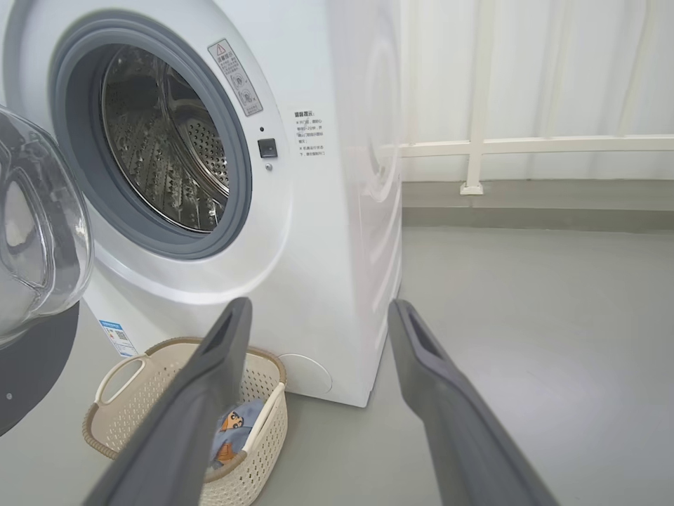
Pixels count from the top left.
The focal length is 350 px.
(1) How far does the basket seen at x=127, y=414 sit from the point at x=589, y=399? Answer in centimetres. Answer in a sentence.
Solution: Measured point to point, the point at x=589, y=399 and the basket seen at x=127, y=414 are 80.2 cm apart.
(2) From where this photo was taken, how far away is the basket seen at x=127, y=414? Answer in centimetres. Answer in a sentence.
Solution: From the viewpoint of this photo, the basket seen at x=127, y=414 is 54.5 cm away.
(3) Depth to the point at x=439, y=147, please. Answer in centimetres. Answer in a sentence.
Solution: From where the picture was taken, the point at x=439, y=147 is about 124.1 cm away.
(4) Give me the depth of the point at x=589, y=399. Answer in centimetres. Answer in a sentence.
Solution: From the lens, the point at x=589, y=399 is about 60.0 cm away.
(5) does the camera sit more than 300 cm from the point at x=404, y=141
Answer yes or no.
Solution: no
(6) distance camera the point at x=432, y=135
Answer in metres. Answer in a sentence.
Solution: The camera is separated from the point at x=432, y=135 by 1.254 m.
